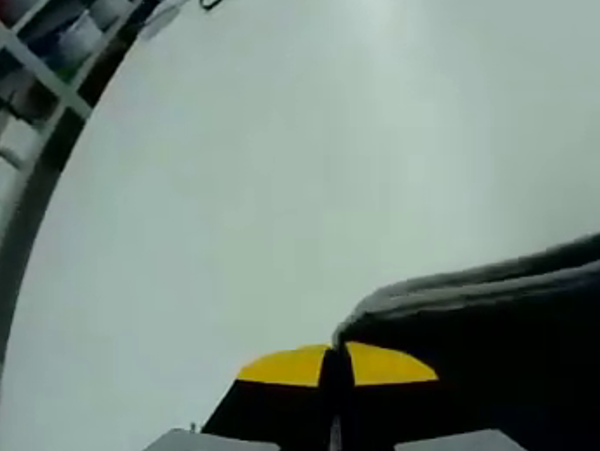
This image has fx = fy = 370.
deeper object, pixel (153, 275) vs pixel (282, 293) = Pixel (153, 275)
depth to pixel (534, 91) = 19.8 cm
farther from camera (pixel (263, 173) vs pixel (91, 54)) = Pixel (91, 54)
